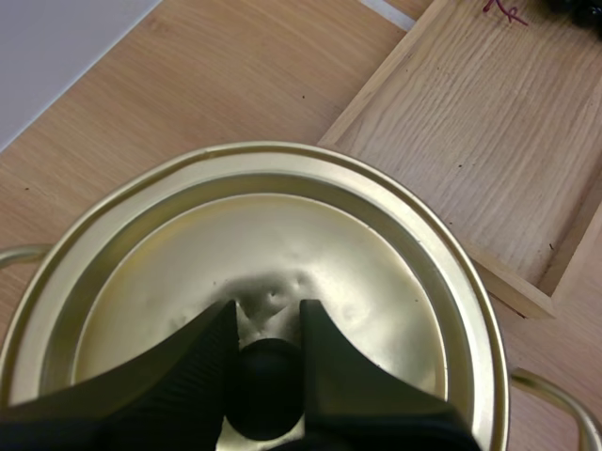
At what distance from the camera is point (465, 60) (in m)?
0.24

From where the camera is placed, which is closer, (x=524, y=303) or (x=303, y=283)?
(x=303, y=283)

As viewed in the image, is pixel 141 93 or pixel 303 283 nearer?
pixel 303 283

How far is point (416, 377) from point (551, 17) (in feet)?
0.90

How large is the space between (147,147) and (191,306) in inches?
4.90

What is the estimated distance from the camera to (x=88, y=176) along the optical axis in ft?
0.69

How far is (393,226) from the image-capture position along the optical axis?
0.469 ft

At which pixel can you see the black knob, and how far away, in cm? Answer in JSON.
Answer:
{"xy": [265, 385], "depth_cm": 11.3}

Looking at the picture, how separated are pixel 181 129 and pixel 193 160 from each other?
9.7cm

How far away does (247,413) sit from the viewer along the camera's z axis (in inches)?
4.40

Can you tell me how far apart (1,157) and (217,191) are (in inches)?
6.28

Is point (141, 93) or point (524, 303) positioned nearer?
point (524, 303)

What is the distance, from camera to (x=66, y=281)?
0.13m

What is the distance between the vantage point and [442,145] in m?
0.23

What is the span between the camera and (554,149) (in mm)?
235

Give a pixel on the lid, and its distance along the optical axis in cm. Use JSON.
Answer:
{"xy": [283, 236], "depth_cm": 14.3}

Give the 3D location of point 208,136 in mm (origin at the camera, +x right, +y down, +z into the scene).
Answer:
(-61, -53, 224)

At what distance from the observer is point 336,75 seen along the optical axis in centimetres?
24.2

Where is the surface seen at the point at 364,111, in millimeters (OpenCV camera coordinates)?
(36, -70, 227)
